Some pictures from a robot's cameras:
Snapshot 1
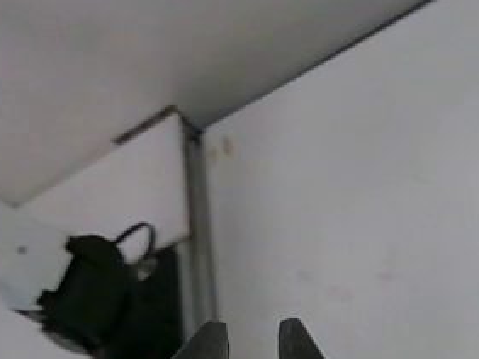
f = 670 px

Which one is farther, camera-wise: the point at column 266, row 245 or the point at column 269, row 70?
the point at column 269, row 70

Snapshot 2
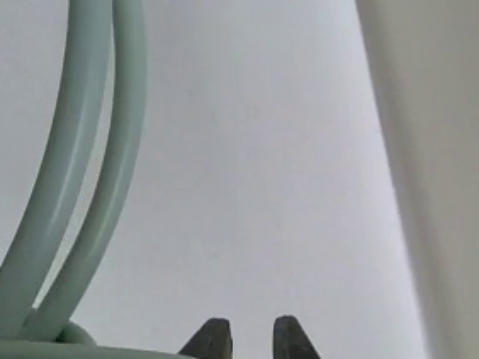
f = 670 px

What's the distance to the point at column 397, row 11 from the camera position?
0.625 meters

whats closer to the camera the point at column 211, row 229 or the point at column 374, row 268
the point at column 211, row 229

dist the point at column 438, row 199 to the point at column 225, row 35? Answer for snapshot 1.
0.346 meters

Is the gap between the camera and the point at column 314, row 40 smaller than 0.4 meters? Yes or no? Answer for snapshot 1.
no

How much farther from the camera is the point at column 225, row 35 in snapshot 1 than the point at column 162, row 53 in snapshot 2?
0.244 meters

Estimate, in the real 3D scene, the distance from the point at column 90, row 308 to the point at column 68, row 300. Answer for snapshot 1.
0.021 meters

